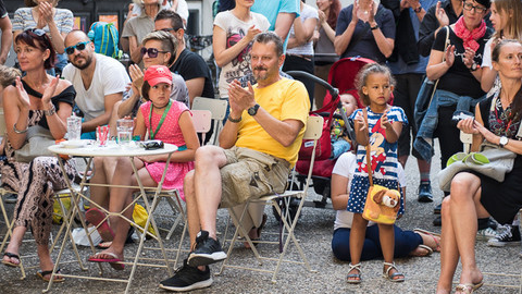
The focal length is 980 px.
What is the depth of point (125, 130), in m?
5.45
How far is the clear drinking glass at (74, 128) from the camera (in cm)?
549.6
